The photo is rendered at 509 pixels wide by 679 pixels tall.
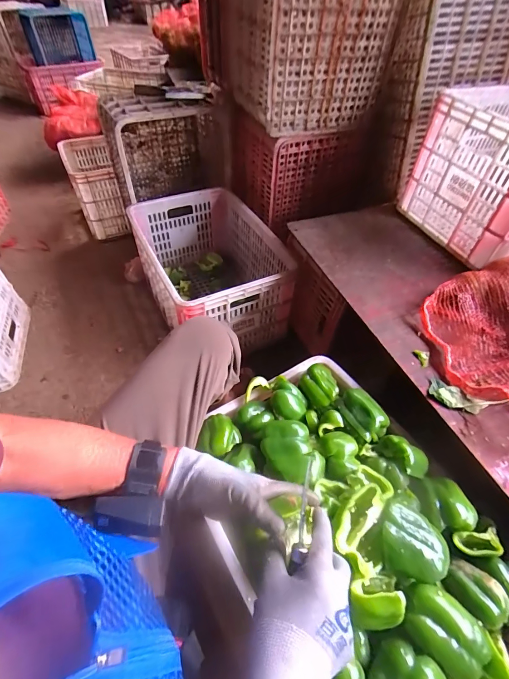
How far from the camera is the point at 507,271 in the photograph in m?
0.69

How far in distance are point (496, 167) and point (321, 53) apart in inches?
18.39

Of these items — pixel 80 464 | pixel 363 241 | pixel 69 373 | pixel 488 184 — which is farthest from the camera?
pixel 69 373

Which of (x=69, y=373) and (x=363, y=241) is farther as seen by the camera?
(x=69, y=373)

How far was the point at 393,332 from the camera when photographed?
677 millimetres

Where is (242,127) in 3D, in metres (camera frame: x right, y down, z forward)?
(-0.037, -0.678, 1.078)

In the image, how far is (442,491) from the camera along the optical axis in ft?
1.65

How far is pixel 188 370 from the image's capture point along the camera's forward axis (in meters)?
0.48

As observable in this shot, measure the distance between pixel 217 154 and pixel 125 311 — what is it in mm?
677

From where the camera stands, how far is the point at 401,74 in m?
0.83

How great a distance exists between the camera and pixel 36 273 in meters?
1.35

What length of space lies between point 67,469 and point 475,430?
581 mm

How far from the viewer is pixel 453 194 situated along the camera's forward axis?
0.81 m

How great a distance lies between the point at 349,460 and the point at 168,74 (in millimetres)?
2091

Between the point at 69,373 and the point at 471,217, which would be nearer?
the point at 471,217

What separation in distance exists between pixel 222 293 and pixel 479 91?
30.66 inches

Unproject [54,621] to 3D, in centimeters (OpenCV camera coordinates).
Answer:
(-12.1, 16.9, 20.3)

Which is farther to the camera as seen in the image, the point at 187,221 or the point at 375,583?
the point at 187,221

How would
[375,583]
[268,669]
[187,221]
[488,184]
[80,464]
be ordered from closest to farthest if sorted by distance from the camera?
[268,669] < [80,464] < [375,583] < [488,184] < [187,221]

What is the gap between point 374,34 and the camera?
2.556 ft

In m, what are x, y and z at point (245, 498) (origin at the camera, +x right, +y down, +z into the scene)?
(-0.010, 0.165, 0.351)

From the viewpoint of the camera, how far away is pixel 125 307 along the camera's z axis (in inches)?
46.96

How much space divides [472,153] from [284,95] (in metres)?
0.45
